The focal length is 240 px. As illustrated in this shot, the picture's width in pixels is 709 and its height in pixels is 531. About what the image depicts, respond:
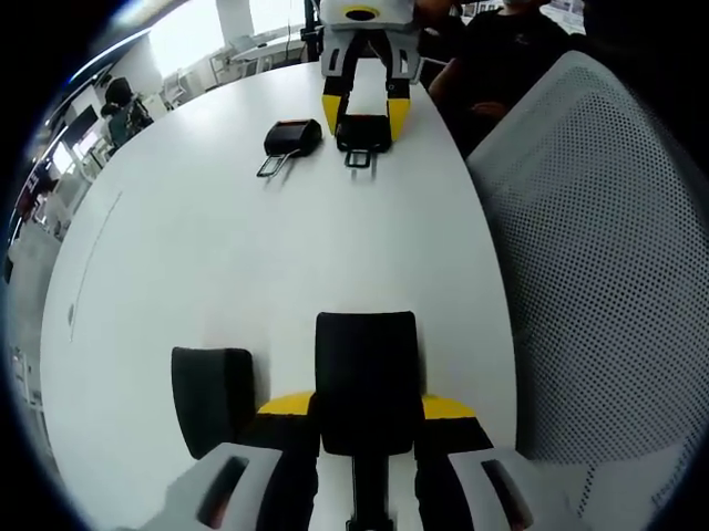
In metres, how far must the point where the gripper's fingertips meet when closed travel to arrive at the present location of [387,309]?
0.052

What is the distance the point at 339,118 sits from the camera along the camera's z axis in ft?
0.658

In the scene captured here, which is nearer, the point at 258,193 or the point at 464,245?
the point at 464,245

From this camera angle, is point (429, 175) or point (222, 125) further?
point (222, 125)

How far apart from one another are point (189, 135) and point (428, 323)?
450 millimetres

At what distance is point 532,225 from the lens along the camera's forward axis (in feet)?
0.478

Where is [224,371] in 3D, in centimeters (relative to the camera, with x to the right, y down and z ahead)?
(-7.3, 4.7, 10.0)

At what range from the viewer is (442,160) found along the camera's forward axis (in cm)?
20.1

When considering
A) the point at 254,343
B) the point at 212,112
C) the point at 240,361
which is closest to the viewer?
the point at 240,361

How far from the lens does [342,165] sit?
7.71 inches

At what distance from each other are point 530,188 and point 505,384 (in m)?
0.150

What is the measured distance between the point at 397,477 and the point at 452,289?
0.418 feet

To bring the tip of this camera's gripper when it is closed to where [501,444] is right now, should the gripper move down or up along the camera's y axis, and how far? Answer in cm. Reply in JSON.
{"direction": "down", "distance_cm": 4.9}

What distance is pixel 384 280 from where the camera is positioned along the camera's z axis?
0.152 m

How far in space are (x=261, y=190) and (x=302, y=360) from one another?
5.92 inches

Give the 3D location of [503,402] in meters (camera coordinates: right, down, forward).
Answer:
(0.091, 0.079, 0.119)

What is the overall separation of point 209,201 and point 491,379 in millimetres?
279

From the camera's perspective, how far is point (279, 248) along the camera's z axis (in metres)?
0.162

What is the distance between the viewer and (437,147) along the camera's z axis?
0.688 feet

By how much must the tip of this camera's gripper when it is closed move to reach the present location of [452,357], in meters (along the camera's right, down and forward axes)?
(0.051, -0.011, 0.017)

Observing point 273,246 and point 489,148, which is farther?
point 489,148

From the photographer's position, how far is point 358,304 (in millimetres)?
146

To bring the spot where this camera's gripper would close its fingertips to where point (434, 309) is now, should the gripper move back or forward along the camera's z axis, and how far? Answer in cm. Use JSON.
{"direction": "forward", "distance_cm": 2.9}

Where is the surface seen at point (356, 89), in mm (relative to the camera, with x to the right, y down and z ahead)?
(-14, -306, 280)

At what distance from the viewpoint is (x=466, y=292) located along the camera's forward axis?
14.8 cm

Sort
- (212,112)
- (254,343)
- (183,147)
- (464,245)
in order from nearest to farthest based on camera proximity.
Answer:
1. (254,343)
2. (464,245)
3. (183,147)
4. (212,112)

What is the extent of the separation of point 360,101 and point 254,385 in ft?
1.145
